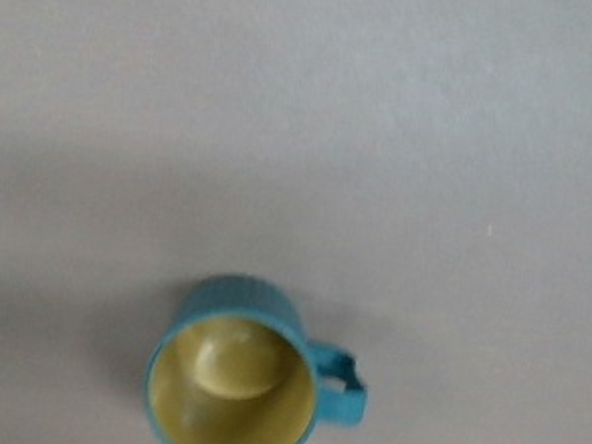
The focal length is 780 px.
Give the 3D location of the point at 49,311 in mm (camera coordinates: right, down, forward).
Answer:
(-142, 52, 438)

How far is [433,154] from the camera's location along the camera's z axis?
1.415ft

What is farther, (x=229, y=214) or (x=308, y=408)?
(x=229, y=214)

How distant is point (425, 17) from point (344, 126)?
6.8 cm

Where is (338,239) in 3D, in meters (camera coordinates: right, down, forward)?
(0.023, 0.010, 0.436)

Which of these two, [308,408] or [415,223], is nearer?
[308,408]

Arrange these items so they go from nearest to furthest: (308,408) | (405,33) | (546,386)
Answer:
(308,408) < (405,33) < (546,386)

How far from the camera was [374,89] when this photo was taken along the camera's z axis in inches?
16.76

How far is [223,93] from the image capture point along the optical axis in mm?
424

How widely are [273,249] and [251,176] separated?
0.137 ft

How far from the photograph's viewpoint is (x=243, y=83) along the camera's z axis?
42.3 cm

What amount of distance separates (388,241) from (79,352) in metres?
0.19

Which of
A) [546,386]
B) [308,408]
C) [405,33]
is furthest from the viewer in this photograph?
[546,386]

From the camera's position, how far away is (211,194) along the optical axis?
1.414ft

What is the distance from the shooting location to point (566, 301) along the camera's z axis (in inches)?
17.49

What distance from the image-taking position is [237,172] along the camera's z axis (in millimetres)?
430

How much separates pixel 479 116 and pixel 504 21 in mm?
48

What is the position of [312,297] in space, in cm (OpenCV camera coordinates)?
(0.9, 4.3, 44.1)

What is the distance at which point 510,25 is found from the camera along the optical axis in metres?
0.42

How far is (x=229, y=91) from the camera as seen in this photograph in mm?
424

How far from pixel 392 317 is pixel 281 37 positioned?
16.4cm

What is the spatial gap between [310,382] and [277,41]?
0.584ft
